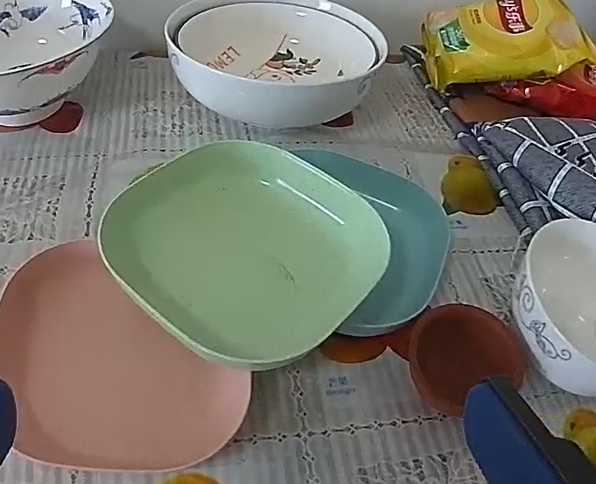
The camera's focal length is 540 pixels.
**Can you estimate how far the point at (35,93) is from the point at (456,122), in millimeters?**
Around 377 millimeters.

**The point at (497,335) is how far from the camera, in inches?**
Around 12.0 inches.

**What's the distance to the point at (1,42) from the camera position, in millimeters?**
Around 441 millimeters.

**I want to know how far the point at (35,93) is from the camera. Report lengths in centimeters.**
Around 37.2 centimeters.

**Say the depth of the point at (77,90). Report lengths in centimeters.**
Around 46.6 centimeters.

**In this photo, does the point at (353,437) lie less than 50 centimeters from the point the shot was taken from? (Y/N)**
Y.

